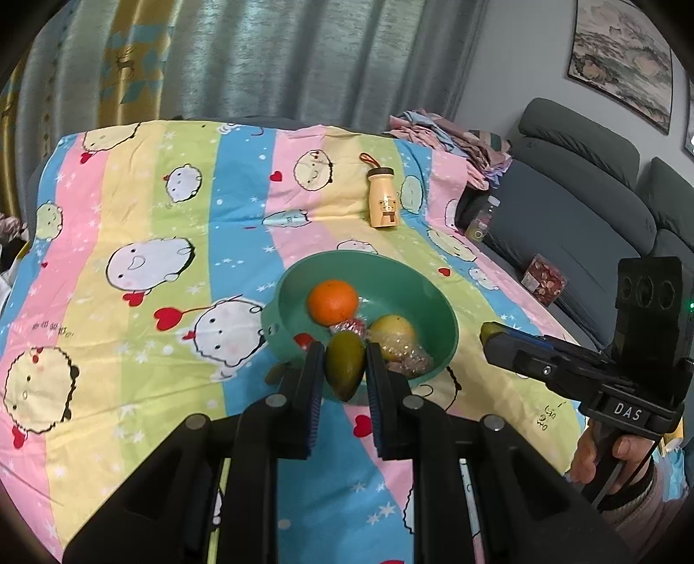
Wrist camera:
* **farther from lens, the point at (214,96) or the point at (351,270):** the point at (214,96)
* **the point at (168,316) depth estimate:** 0.285 metres
* **camera range to the point at (142,203):** 0.386 metres
* **distance from camera to the point at (489,406):** 0.282 metres
* **farther item, the point at (445,419) vs the point at (170,256):** the point at (170,256)
* **spatial distance the point at (351,270) to the point at (214,96):** 0.800 metres
* **distance from the point at (489,406) to the point at (168,316):** 0.431 metres
